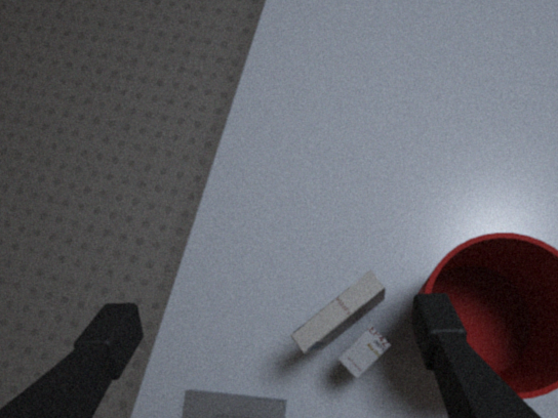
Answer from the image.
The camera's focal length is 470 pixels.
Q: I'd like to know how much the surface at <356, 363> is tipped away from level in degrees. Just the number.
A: 0
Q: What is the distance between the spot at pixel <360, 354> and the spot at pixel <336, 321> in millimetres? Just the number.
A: 37
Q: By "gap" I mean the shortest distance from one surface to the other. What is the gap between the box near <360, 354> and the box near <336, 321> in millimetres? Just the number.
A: 10
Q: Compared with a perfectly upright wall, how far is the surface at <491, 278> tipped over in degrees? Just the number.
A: 90
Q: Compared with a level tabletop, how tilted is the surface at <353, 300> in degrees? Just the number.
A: 0
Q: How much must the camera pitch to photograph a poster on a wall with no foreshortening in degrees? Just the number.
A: 70
